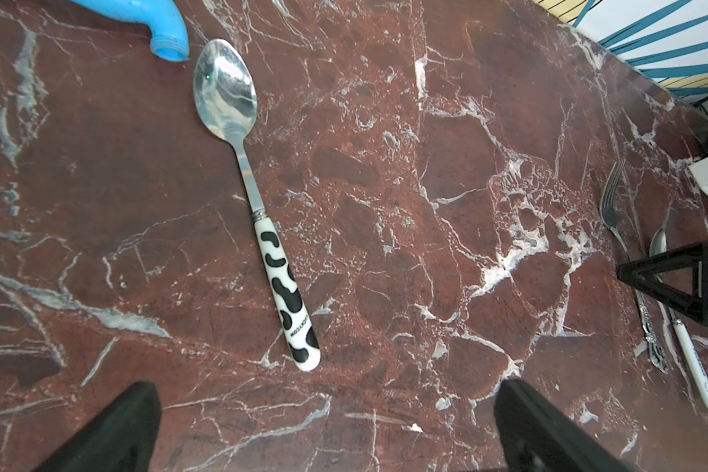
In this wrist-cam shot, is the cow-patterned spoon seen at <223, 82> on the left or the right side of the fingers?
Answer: Left.
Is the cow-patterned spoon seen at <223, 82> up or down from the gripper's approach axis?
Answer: Up.
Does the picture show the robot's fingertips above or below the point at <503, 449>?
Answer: Above.
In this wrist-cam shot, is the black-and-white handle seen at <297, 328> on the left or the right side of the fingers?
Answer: Left.
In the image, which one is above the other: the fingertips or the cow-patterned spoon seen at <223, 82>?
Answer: The cow-patterned spoon seen at <223, 82>.
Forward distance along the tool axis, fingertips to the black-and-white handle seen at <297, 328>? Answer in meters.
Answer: 0.080 m.
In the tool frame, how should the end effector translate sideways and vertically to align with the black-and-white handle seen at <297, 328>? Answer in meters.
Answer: Left by 0.016 m, down by 0.062 m.
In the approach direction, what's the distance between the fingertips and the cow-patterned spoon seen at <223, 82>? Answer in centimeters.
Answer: 14.3 cm.
